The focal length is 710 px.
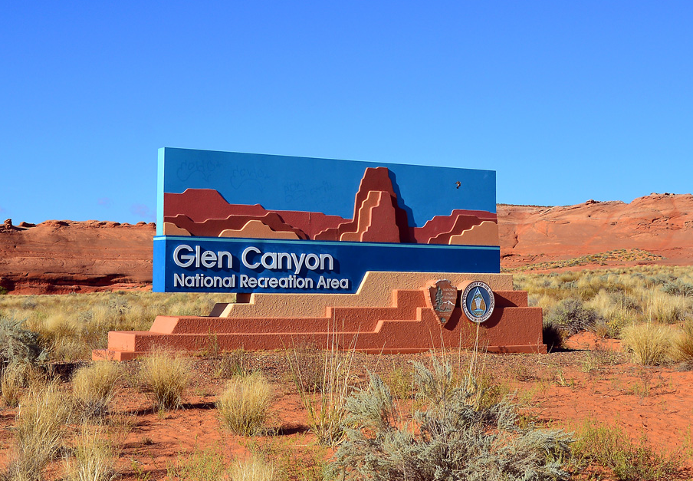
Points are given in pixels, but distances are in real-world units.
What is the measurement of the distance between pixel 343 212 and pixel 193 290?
3.36 m

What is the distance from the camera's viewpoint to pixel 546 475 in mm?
5127

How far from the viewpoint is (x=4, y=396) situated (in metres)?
8.81

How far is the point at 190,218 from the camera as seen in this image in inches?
501

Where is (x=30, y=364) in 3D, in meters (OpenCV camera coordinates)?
(-4.42, 1.73, 9.82)

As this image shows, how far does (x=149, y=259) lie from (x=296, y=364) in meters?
59.3

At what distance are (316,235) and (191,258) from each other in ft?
8.31

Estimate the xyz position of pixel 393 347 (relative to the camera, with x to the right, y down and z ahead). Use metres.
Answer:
(0.90, 2.05, 13.95)

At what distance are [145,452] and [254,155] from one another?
749 cm

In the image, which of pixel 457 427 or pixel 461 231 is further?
pixel 461 231

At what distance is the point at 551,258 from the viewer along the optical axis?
73.8 m

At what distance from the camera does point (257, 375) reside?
343 inches

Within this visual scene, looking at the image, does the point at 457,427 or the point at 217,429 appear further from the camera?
the point at 217,429

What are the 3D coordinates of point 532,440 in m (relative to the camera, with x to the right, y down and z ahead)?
(1.34, 1.45, 5.34)

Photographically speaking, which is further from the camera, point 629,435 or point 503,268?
point 503,268

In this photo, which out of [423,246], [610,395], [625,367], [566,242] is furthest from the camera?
[566,242]

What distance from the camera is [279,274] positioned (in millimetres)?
13456

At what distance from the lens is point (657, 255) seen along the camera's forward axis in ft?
223

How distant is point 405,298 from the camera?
14.4 m

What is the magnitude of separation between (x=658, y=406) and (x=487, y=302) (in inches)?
243

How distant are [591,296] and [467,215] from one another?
1250 centimetres

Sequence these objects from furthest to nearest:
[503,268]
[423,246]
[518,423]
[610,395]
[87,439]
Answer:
[503,268]
[423,246]
[610,395]
[518,423]
[87,439]

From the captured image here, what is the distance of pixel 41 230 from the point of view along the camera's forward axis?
67.3m
